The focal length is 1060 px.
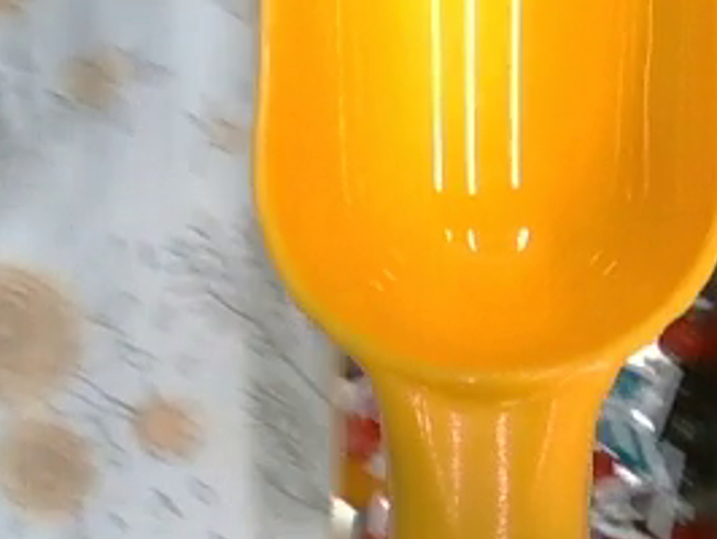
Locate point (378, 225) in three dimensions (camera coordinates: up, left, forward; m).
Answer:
(0.005, -0.003, 0.128)

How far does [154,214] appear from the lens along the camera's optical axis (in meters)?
0.33

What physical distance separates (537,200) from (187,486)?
0.23 m

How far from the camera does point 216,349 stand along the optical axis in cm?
33.2

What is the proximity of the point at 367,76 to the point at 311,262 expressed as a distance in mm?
28

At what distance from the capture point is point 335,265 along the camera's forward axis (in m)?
0.12

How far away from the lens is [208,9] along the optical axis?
0.33 metres

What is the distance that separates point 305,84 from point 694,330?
21.9 centimetres

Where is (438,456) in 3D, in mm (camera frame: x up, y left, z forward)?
(-20, -8, 111)

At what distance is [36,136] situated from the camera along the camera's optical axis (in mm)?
333

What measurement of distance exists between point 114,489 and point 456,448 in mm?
241

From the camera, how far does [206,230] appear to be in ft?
1.09

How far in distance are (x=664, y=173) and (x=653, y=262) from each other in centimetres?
1.2

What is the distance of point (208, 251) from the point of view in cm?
33.2

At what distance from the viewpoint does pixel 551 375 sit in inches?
4.32

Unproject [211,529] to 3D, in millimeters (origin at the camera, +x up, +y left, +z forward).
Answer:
(-81, 46, 331)

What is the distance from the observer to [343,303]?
11.6 cm

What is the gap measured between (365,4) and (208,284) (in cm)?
20.4
